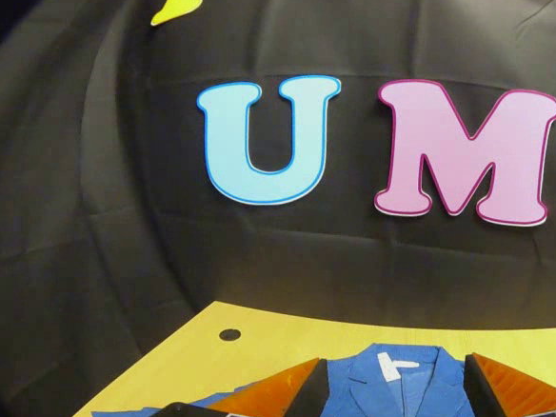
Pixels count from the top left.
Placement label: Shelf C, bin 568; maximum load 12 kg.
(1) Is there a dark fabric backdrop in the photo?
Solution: Yes, a dark fabric backdrop is visible.
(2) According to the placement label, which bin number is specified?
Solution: Bin 568.
(3) What's the distance from my viewpoint to the spot at pixel (260, 69)?
Solution: Roughly 61.8 cm.
(4) distance from the yellow wooden table located at (261, 347) to the spot at pixel (251, 231)?
Solution: About 31.1 cm.
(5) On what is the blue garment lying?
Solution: The blue garment is lying on the yellow table.
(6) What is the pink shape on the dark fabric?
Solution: The pink shape is a letter M.
(7) Determine whether the yellow wooden table located at (261, 347) is positioned at a distance of less than 50 cm from the camera. (Y/N)
Solution: N
